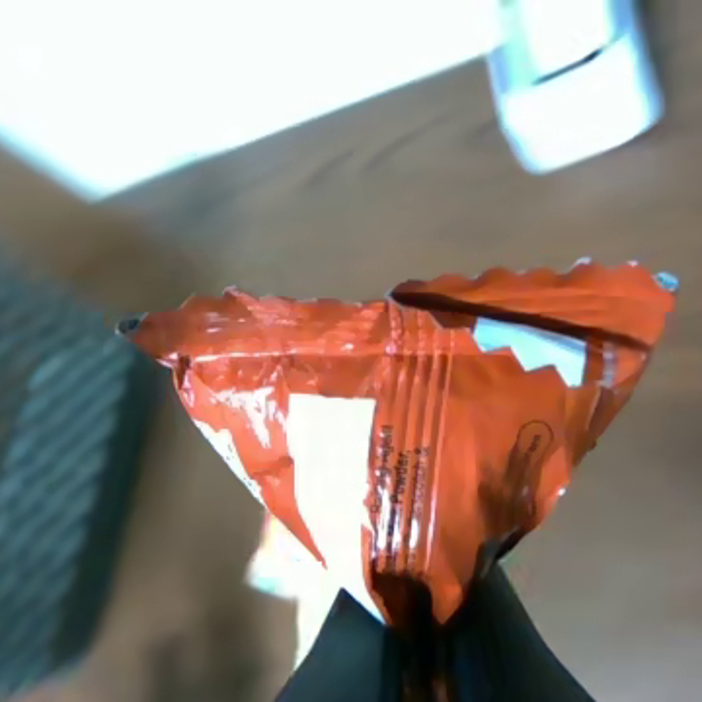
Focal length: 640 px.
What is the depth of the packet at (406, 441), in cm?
7.6
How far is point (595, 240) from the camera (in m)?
0.436
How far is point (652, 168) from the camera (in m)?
0.434
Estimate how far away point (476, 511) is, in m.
0.073
